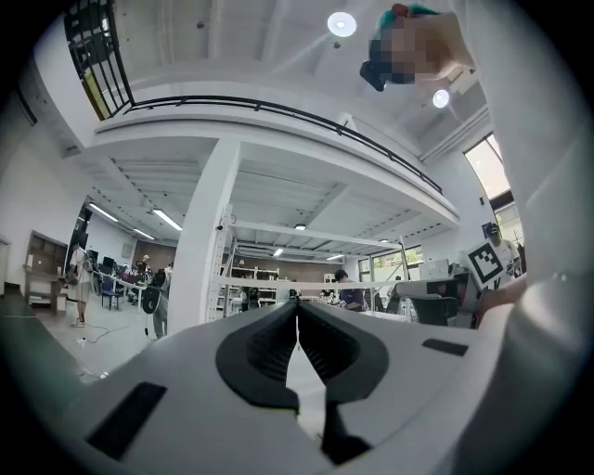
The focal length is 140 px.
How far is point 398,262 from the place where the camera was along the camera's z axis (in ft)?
15.24

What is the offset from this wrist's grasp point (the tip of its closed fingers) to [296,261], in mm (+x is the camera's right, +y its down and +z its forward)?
(15, 887, 5006)

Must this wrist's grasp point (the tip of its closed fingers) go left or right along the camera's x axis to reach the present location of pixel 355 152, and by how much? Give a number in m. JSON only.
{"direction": "right", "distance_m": 0.721}

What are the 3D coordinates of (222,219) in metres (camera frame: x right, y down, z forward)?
(-0.550, -0.123, 0.976)

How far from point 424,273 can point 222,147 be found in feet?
17.70

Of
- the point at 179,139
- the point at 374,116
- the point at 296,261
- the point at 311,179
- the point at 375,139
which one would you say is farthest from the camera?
the point at 296,261

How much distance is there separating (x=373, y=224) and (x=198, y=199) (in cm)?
377.6

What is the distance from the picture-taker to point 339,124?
6.775 ft

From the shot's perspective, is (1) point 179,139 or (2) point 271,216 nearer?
(1) point 179,139

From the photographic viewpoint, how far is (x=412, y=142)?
3.03 m

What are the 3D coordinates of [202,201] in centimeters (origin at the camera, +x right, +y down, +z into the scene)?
(-65.4, -24.0, 86.8)

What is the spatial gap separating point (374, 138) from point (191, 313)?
4761 mm

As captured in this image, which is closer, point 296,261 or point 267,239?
point 267,239

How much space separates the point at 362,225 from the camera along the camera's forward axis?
3594 mm

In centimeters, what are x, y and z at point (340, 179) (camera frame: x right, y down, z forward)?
(54.6, -69.6, 162.1)

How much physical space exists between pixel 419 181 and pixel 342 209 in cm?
152.6

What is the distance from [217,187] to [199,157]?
80.7cm

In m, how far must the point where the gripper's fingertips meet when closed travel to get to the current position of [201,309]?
0.93

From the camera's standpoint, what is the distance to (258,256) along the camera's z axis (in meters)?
5.22

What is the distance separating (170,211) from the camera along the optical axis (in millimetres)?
2918

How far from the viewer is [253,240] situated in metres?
1.50

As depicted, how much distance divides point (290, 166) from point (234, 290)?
5.48 meters

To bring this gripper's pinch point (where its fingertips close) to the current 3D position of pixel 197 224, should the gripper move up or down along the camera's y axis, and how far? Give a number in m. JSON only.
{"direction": "up", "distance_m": 0.131}

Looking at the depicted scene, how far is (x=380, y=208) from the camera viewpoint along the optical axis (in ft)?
8.80

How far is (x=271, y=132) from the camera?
126.6cm

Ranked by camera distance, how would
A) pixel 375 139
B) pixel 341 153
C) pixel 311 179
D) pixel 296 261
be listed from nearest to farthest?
pixel 341 153 < pixel 311 179 < pixel 375 139 < pixel 296 261

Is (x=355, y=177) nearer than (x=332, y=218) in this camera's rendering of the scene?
Yes
